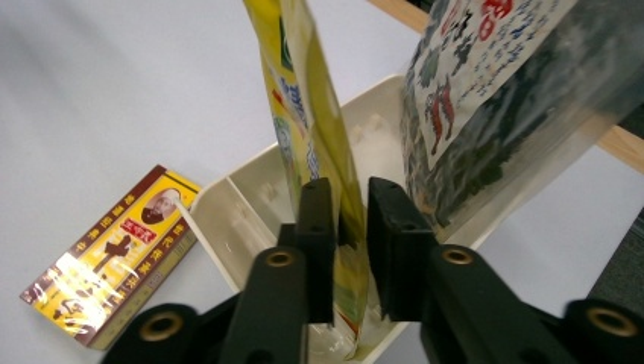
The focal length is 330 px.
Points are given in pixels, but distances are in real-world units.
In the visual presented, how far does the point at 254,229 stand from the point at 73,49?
31.0 centimetres

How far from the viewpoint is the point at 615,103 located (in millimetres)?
95

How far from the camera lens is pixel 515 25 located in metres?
0.135

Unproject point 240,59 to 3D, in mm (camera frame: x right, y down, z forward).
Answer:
(-91, -137, 370)

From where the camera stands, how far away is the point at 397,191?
0.309ft

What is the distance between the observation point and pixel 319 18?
418 millimetres

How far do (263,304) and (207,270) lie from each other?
0.675 ft

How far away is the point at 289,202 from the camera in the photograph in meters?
0.274

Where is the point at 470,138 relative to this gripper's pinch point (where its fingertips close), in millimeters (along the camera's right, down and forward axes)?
(61, -27, 42)

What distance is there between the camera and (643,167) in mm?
343

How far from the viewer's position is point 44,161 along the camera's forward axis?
0.285 meters

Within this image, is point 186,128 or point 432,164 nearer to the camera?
point 432,164

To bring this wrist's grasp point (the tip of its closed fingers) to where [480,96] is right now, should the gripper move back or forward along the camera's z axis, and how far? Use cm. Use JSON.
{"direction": "forward", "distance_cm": 3.9}

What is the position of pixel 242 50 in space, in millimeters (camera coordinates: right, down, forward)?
(-91, -151, 378)

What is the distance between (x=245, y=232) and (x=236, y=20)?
290 millimetres

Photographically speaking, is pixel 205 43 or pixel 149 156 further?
pixel 205 43

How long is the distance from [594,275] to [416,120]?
7.86 inches

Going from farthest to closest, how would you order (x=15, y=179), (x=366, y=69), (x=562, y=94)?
(x=366, y=69) → (x=15, y=179) → (x=562, y=94)

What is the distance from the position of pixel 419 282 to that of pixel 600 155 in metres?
0.366

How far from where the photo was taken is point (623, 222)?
11.45 inches

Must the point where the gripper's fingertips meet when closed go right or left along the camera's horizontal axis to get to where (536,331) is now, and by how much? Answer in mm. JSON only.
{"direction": "right", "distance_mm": 24}

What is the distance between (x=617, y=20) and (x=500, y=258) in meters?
0.212

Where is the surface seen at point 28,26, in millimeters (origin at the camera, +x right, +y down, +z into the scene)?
(-335, -178, 376)

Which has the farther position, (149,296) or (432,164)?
(149,296)

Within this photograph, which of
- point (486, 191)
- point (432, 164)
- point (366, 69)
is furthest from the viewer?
point (366, 69)

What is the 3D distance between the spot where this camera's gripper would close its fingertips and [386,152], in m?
0.209

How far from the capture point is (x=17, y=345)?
0.697 feet
